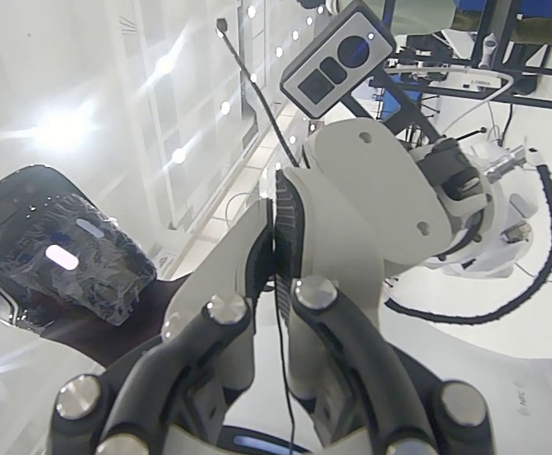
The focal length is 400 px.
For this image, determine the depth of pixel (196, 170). 594.4 cm
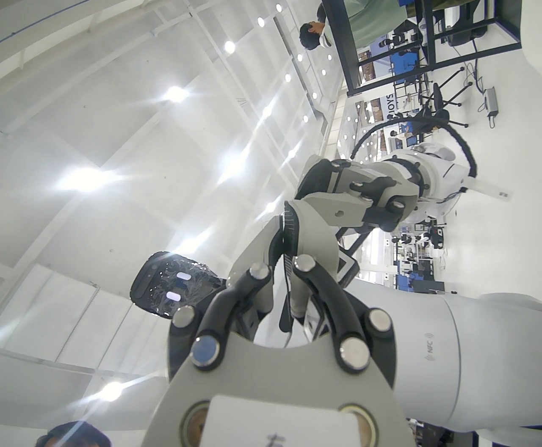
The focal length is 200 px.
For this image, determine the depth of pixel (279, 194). 525.1 cm
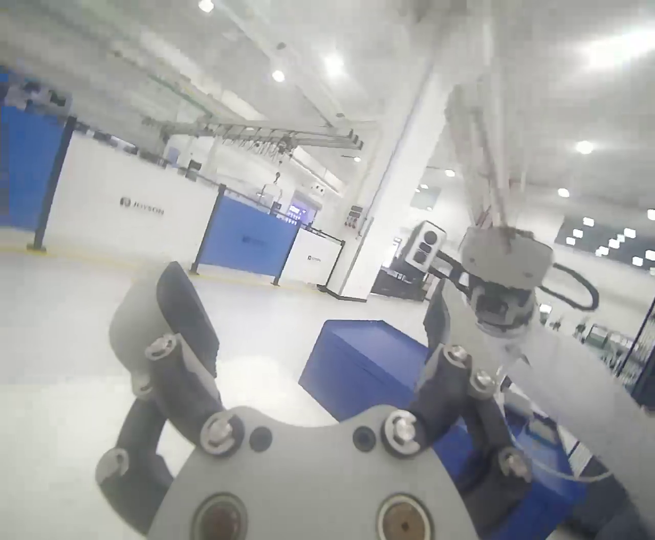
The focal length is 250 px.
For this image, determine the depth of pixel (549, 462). 46.7 cm
